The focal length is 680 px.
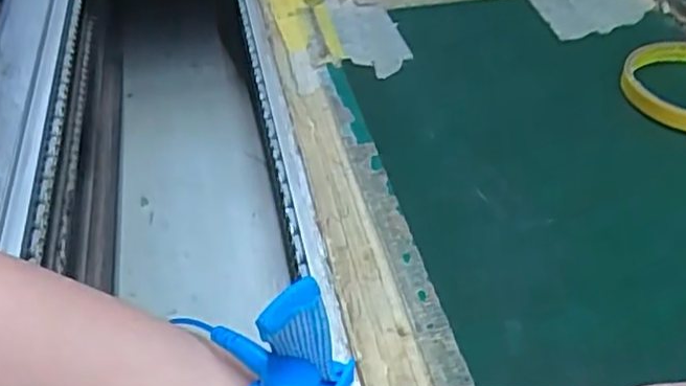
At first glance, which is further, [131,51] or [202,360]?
[131,51]

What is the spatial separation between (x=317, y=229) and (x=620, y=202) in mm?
144

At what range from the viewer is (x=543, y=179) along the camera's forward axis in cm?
33.6

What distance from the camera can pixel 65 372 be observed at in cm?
20.7

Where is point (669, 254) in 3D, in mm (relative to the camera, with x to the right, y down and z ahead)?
(144, 27, 299)

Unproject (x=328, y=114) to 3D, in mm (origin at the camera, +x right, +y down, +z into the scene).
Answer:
(-8, -43, 377)

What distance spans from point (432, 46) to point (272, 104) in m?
0.11

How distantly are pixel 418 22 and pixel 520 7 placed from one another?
7.1 cm

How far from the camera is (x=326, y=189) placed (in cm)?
33.4

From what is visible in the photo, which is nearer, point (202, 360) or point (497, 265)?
point (202, 360)

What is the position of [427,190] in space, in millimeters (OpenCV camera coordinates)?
(40, -1, 324)

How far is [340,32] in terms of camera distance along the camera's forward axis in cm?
44.5

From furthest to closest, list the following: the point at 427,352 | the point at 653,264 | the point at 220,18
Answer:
the point at 220,18
the point at 653,264
the point at 427,352

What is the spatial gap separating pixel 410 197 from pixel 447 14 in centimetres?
20.1

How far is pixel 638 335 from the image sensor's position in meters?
0.27

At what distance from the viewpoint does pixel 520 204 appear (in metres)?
0.33

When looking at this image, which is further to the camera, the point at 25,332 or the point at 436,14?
the point at 436,14

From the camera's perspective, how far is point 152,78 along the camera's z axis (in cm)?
66.5

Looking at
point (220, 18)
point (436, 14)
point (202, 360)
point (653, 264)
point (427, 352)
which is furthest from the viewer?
point (220, 18)

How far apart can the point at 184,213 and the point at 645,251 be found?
326mm

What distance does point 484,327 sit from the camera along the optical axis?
0.27 metres

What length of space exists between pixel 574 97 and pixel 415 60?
0.325 ft

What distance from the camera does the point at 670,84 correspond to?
1.348 ft
